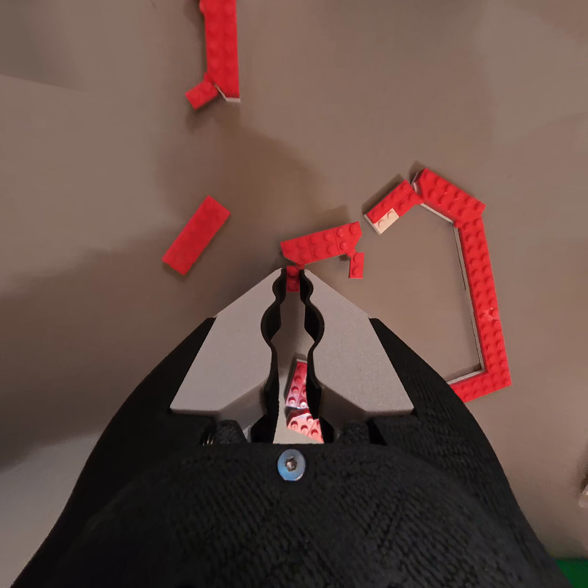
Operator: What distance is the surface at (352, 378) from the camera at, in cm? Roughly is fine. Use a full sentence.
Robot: The z-distance from the camera to the surface at (352, 378) is 7 cm.
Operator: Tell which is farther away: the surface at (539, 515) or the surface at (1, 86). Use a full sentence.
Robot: Of the surface at (539, 515) and the surface at (1, 86), the more remote from the camera is the surface at (539, 515).
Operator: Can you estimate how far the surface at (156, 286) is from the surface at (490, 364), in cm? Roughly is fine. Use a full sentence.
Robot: Measured in 3D, the distance from the surface at (490, 364) to the surface at (156, 286) is 24 cm.
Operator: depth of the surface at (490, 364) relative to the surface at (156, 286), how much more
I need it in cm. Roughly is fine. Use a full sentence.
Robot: With the surface at (156, 286) set to zero depth, the surface at (490, 364) sits at 3 cm.
